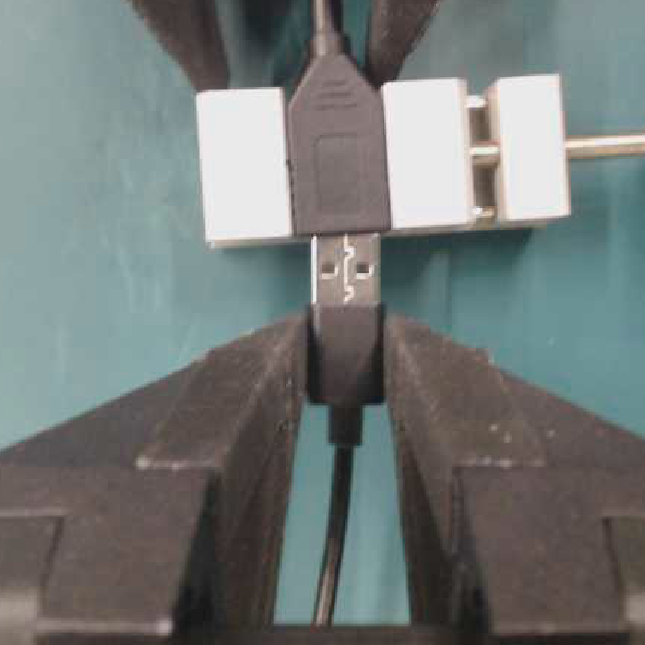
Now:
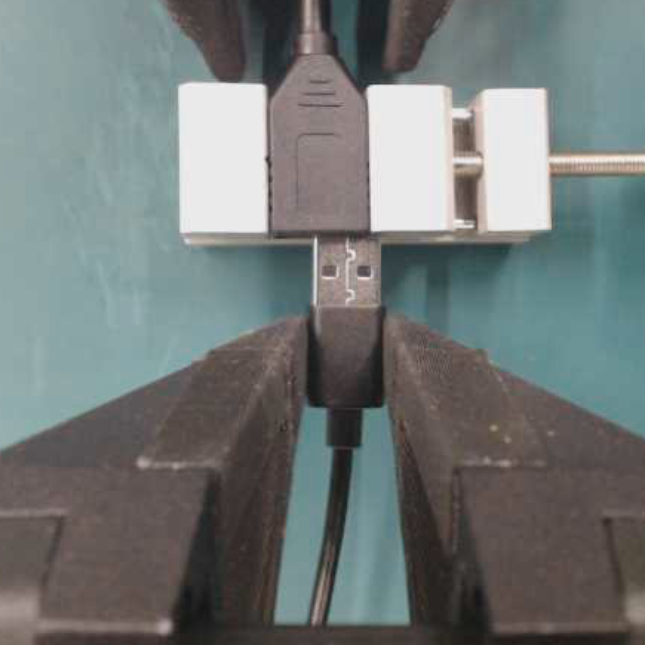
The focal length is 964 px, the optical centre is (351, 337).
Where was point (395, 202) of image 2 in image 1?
[415, 197]
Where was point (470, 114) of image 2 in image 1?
[485, 102]
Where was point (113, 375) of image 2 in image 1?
[136, 365]
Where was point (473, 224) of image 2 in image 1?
[492, 212]
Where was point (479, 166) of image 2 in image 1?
[496, 155]
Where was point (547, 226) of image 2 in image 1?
[566, 211]
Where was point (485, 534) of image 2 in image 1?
on the gripper
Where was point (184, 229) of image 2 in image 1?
[205, 222]
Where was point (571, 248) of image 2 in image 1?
[587, 232]
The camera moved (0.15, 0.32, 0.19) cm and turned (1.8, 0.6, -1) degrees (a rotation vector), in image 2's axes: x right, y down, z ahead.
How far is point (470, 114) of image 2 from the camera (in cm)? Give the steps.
Match in image 1: (485, 102)
Lens distortion: small
Without the rotation = (485, 102) rotated by (-1.8, -0.6, 1) degrees = (478, 136)
Disparity in y = 136 - 114 = 22 px
Pixels from centre = 136 - 337 = -201 px
Depth = (focal length * move down - pixels from centre * move ahead) / disparity = (964 * 0.32 - (-201) * 0.19) / 22 = (308.48 - (-38.19)) / 22 = 346.67 / 22 = 15.8 cm
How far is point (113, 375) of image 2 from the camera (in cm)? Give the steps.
Match in image 1: (136, 365)
Lens distortion: small
Without the rotation = (136, 365) rotated by (-1.8, -0.6, 1) degrees = (124, 392)
Disparity in y = 392 - 375 = 17 px
Pixels from centre = 392 - 337 = 55 px
Depth = (focal length * move down - pixels from centre * move ahead) / disparity = (964 * 0.32 - 55 * 0.19) / 17 = (308.48 - 10.45) / 17 = 298.03 / 17 = 17.5 cm
